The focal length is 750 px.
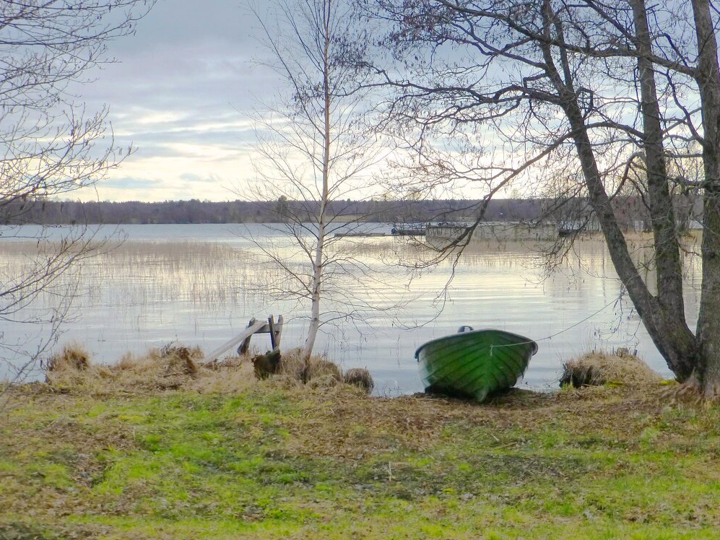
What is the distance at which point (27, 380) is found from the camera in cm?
1233

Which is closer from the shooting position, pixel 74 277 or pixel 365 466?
pixel 365 466

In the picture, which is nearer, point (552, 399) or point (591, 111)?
point (591, 111)

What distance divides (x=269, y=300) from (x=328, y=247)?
8.12 metres

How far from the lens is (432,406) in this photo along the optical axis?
407 inches

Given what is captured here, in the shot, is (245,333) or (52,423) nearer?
(52,423)

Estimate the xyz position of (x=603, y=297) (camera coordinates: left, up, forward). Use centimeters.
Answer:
(-807, -90, 2483)

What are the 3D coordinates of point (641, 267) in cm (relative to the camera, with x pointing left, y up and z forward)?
(-342, 3, 911)

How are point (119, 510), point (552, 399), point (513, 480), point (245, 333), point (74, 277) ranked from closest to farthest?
point (119, 510) → point (513, 480) → point (552, 399) → point (245, 333) → point (74, 277)

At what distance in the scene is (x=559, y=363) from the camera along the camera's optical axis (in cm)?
1562

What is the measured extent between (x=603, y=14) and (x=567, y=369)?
24.3 ft

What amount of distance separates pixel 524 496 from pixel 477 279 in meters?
23.3

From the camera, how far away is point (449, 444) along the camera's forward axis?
814cm

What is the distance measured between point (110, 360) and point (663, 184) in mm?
10988

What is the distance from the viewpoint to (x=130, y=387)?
432 inches

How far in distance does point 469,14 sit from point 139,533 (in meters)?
6.68

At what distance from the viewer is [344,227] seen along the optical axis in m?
12.8

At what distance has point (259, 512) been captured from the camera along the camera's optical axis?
19.3 feet

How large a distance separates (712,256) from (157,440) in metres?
6.46

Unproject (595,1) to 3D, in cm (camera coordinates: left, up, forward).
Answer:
(-275, 313, 877)

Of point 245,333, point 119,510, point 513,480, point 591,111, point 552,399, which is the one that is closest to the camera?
point 119,510

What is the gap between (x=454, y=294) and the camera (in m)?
24.8

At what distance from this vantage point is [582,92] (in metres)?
8.41
